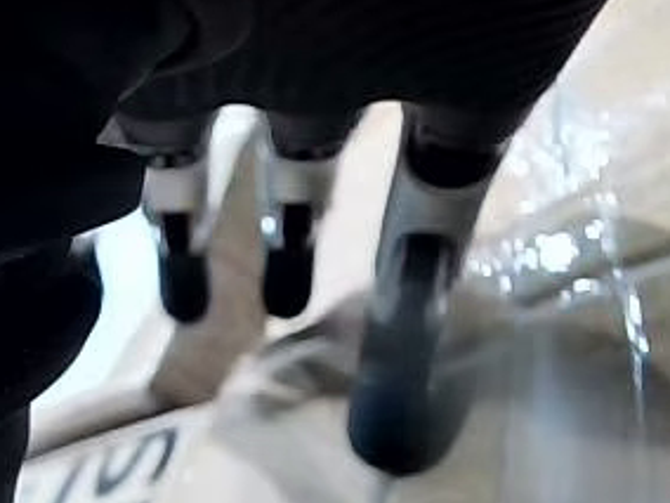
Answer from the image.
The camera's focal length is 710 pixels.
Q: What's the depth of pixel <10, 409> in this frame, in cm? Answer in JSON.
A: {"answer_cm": 6.4}
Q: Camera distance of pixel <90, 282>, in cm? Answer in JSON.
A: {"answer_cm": 7.3}
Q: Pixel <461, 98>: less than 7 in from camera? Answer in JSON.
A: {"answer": true}
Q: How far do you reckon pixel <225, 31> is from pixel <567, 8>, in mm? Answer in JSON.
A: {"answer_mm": 39}
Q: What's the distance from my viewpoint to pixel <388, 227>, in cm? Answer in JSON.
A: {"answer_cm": 14.7}
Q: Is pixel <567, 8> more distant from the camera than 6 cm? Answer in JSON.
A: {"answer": true}
